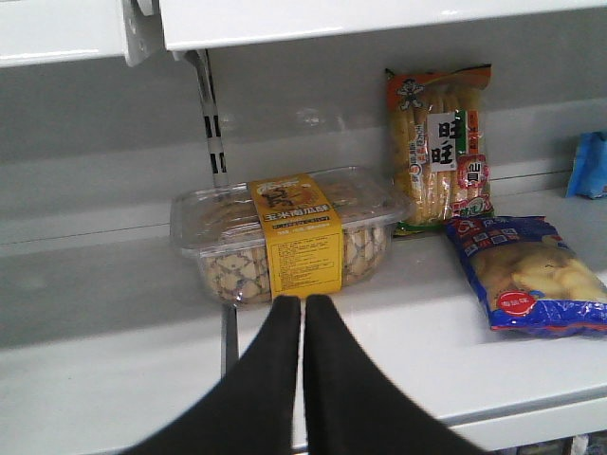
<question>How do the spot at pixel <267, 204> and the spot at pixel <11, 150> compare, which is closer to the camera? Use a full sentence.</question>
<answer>In this photo, of the spot at pixel <267, 204> and the spot at pixel <11, 150>, the one closer to the camera is the spot at pixel <267, 204>.</answer>
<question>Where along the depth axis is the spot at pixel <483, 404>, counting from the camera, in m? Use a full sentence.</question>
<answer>The estimated depth of the spot at pixel <483, 404> from the camera is 0.347 m.</answer>
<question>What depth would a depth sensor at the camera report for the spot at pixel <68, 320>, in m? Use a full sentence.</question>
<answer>The depth of the spot at pixel <68, 320> is 0.485 m.</answer>
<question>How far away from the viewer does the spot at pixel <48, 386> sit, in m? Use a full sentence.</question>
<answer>The picture puts the spot at pixel <48, 386> at a depth of 0.401 m.</answer>
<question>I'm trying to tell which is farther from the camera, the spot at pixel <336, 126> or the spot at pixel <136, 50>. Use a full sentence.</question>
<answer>From the camera's viewpoint, the farther of the spot at pixel <336, 126> and the spot at pixel <136, 50> is the spot at pixel <336, 126>.</answer>
